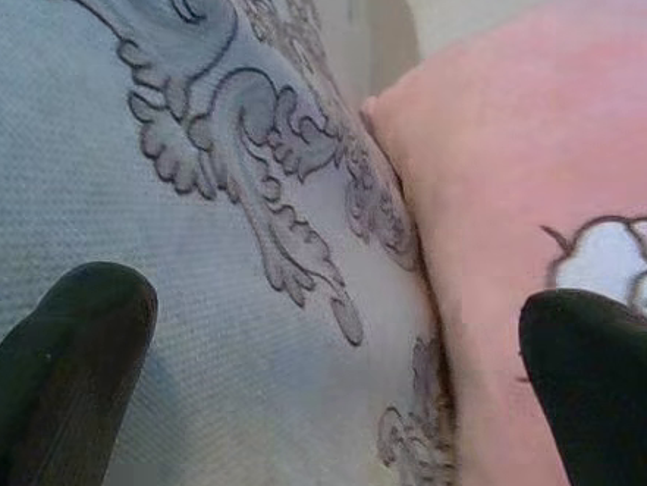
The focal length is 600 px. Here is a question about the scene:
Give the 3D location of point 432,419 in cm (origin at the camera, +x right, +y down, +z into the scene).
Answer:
(4.4, 7.2, 24.7)

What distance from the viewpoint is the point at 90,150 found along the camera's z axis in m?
0.123

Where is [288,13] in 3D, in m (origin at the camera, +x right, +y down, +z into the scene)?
(-0.018, -0.116, 0.307)

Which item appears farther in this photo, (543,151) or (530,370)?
(543,151)

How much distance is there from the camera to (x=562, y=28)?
1.208 ft

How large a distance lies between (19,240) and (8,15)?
4.9 centimetres

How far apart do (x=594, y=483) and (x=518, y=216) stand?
0.194 m

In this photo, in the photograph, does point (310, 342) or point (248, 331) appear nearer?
point (248, 331)

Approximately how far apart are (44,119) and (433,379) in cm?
19.7

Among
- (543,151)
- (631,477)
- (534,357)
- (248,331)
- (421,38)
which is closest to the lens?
(631,477)

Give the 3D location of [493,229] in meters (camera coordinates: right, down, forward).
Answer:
(0.074, -0.005, 0.271)

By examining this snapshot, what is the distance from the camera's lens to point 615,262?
238mm

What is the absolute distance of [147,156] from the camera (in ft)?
0.459

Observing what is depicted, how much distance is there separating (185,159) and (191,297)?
1.57 inches

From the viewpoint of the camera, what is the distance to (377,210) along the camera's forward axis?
0.301m

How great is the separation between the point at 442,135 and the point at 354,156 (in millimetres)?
75

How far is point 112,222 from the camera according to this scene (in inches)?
4.75

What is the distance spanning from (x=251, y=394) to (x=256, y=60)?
113mm

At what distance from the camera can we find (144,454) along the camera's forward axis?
0.109 metres

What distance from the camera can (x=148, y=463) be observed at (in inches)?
4.28

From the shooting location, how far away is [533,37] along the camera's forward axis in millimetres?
372

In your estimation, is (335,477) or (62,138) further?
(335,477)

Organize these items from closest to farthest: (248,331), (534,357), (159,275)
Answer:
(534,357)
(159,275)
(248,331)
